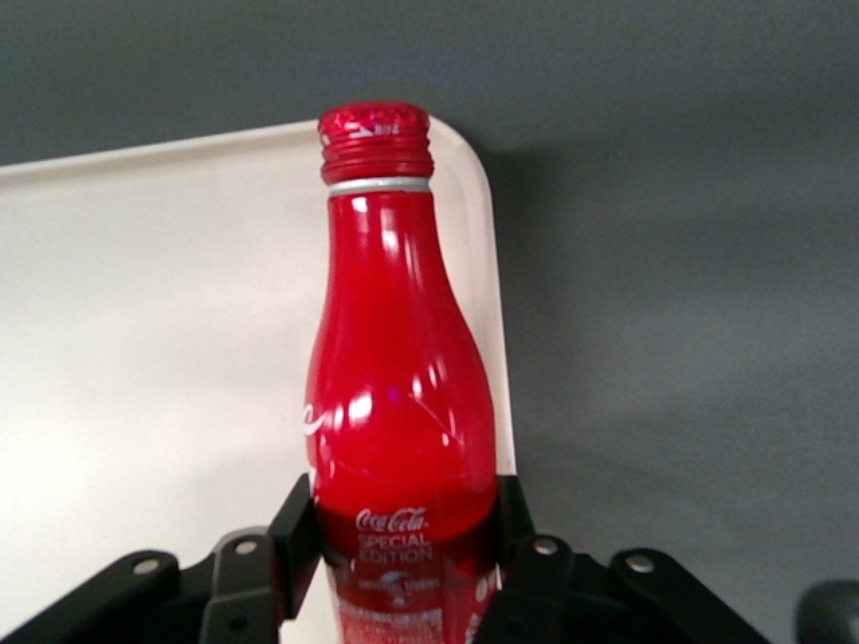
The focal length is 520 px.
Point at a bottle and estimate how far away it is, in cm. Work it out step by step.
Pixel: (397, 412)
Endpoints: (308, 377), (484, 370)
Span in the image = √((484 − 308)² + (377 − 370)²) = 176 px
Real span ≈ 4.3 cm
Distance = focal length × real span ÷ span in the image = 520 × 4.3 ÷ 176 = 12.7 cm
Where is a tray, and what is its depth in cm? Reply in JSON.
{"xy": [163, 267], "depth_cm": 20.9}
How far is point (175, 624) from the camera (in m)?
0.096
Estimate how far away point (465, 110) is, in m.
0.188
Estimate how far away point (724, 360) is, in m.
0.190
